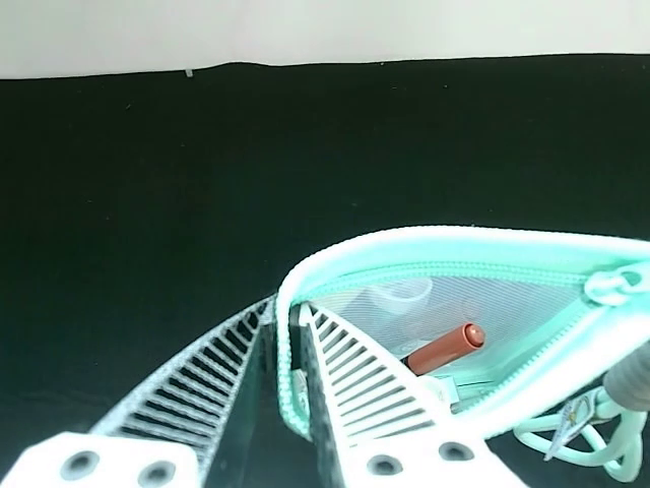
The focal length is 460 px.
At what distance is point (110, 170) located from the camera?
0.328 m

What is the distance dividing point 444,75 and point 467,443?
1.029 feet

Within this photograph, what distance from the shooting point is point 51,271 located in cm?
31.5

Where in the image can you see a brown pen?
(444, 349)

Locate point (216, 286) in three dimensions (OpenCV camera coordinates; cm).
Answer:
(-6.6, 3.3, 31.5)

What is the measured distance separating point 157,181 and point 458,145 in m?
0.215

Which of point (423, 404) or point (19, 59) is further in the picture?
point (19, 59)

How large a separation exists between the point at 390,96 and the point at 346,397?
285 millimetres

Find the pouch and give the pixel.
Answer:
[477, 305]

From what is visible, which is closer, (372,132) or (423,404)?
(423,404)

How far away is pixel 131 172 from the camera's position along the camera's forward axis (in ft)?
1.075

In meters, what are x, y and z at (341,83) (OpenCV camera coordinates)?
(0.020, -0.114, 0.342)

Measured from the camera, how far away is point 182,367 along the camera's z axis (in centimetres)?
9.9

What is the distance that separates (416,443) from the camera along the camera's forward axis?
0.255ft

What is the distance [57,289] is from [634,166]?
41.0cm

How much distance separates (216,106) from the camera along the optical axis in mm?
338

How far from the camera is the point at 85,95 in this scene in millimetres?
342

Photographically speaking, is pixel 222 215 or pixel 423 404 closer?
pixel 423 404

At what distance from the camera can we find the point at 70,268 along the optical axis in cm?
31.6
